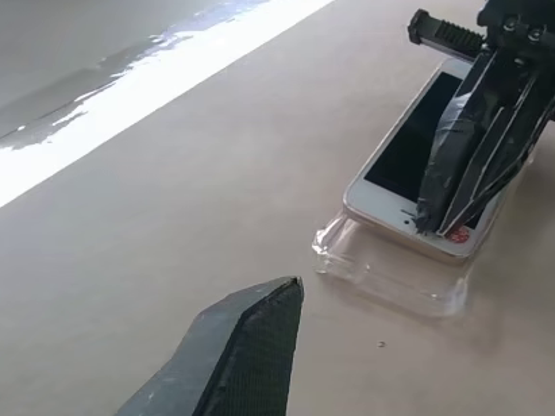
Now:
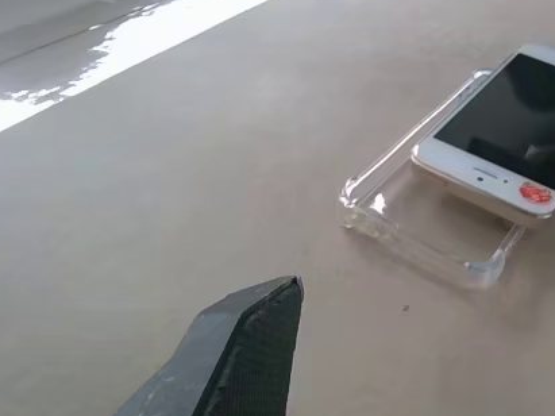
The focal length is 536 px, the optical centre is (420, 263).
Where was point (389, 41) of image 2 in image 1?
[358, 87]
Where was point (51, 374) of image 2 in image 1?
out of view
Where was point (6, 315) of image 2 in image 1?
[21, 374]
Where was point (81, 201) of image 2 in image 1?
[81, 264]
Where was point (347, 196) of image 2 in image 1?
[319, 244]
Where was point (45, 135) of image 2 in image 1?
[45, 204]
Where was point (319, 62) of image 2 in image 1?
[293, 114]
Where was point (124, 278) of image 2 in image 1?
[125, 333]
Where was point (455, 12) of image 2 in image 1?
[419, 54]
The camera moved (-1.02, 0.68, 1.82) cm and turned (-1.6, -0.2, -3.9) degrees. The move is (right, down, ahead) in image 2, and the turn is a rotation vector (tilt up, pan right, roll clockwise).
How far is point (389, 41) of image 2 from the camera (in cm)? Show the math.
In image 1: (358, 87)
Lens distortion: small
Without the rotation = (358, 87) rotated by (1.6, 0.2, 3.9) degrees = (372, 67)
Parallax in y = 67 - 41 = 26 px
Pixels from centre = 67 - 263 = -196 px
Depth = (focal length · move down - pixels from centre · move ahead) / parallax = (536 · 0.68 - (-196) · 1.82) / 26 = (364.48 - (-356.72)) / 26 = 721.2 / 26 = 27.7 cm
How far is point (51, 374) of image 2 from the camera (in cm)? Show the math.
In image 1: out of view, so can't triangulate
Depth by eye ≈ 12.8 cm
